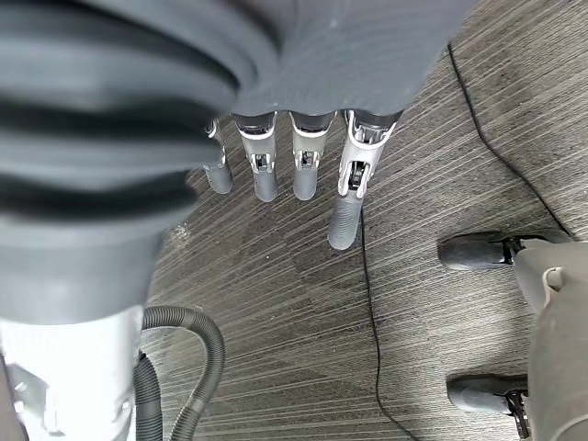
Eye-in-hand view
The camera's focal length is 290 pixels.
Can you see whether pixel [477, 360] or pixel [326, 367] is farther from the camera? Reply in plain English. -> Checking pixel [477, 360] against pixel [326, 367], the farther from the camera turns out to be pixel [326, 367].
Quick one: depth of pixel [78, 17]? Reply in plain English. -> The distance between the lens and pixel [78, 17] is 0.038 meters.
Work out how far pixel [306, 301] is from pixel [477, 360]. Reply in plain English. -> From pixel [306, 301] to pixel [477, 360] it is 0.355 meters.
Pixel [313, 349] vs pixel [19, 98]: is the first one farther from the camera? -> Yes.
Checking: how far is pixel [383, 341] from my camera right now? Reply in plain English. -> From the lens, pixel [383, 341] is about 0.631 meters away.
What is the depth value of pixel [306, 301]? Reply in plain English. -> The z-distance from the camera to pixel [306, 301] is 0.710 meters.
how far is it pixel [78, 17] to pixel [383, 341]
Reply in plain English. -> The distance separating pixel [78, 17] and pixel [383, 341] is roughly 0.692 meters.
